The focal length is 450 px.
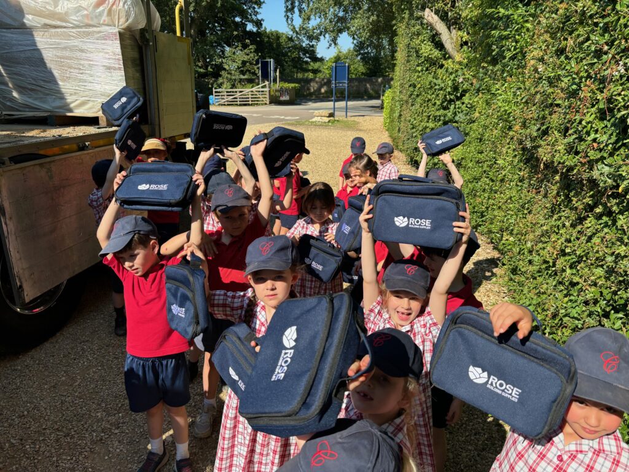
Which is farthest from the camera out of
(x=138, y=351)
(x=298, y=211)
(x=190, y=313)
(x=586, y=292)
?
(x=298, y=211)

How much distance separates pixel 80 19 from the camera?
5.66m

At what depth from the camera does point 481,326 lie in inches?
70.4

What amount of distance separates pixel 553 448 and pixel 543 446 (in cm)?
4

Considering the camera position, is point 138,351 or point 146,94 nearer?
point 138,351

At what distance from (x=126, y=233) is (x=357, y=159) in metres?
2.77

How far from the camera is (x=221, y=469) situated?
243 centimetres

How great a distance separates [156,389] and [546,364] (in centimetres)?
225

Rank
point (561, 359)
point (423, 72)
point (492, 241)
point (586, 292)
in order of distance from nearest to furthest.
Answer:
point (561, 359) < point (586, 292) < point (492, 241) < point (423, 72)

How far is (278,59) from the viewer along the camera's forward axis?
4819 cm

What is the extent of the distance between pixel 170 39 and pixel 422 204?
608 cm

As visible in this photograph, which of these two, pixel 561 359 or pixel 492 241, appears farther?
pixel 492 241

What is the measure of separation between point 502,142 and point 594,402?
5.01 meters

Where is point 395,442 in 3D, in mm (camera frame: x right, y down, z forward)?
(300, 759, 1648)

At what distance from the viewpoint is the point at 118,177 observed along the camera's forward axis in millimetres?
2959

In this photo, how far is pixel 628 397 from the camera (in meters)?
1.62

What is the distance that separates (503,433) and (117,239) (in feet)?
10.6

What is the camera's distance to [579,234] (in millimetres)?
3652

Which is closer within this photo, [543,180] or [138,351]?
[138,351]

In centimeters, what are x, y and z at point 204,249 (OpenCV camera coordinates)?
(-77, 10, 316)

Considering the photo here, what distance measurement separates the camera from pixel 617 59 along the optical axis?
2961 millimetres

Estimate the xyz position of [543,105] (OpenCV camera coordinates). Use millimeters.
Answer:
(2262, -1290, 4426)

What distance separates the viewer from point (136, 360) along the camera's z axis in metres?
2.81
